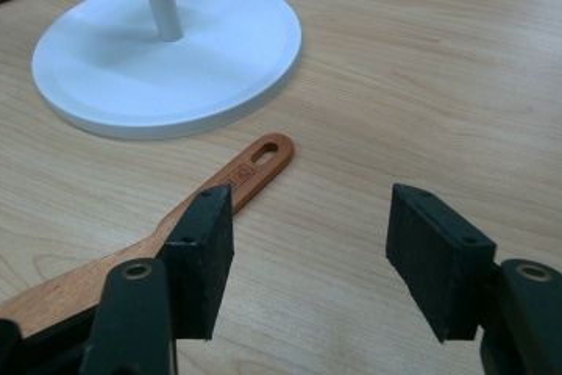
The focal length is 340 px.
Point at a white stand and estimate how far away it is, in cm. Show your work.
Location: (161, 71)
Edges: (33, 69), (294, 69)
Apparent span = 294 - 33 = 261 px
Actual span ≈ 19.1 cm
Distance from the camera = focal length * actual span / apparent span = 340 * 19.1 / 261 = 24.9 cm
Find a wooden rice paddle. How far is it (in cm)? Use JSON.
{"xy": [67, 294], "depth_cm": 15.5}
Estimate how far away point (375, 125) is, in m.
0.226
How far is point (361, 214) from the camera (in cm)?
18.6
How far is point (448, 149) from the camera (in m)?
0.214
